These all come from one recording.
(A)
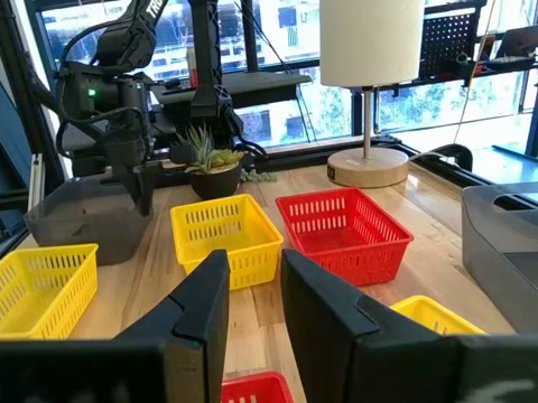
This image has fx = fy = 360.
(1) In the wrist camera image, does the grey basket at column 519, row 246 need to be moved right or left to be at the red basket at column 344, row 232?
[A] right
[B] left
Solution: B
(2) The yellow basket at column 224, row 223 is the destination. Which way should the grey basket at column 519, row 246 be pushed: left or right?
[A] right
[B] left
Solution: B
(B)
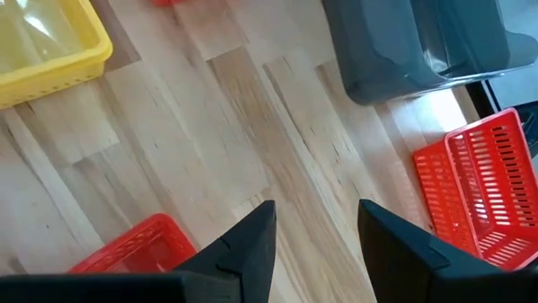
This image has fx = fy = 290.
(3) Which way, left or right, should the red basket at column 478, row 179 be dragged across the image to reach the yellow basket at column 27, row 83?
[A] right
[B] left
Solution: B
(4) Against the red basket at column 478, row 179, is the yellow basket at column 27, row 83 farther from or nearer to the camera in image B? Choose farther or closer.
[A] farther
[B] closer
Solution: B
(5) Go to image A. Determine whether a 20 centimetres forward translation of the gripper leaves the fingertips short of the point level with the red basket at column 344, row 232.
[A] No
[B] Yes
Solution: B
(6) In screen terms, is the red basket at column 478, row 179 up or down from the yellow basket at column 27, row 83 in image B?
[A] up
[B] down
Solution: B
